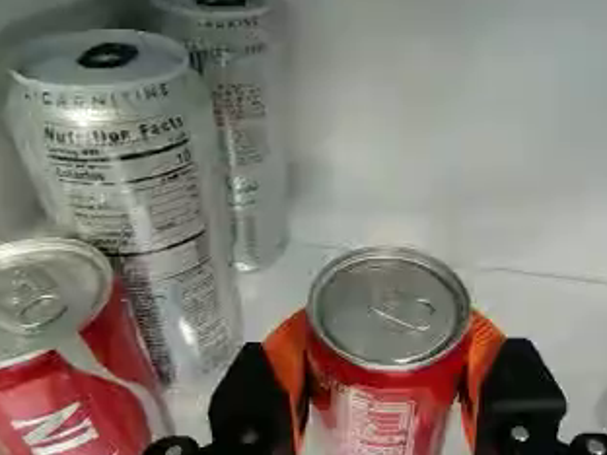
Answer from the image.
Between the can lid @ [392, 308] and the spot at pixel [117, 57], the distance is 12.9 centimetres.
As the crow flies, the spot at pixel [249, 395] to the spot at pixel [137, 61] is 12.0 centimetres.
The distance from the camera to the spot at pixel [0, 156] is 19.3 centimetres.
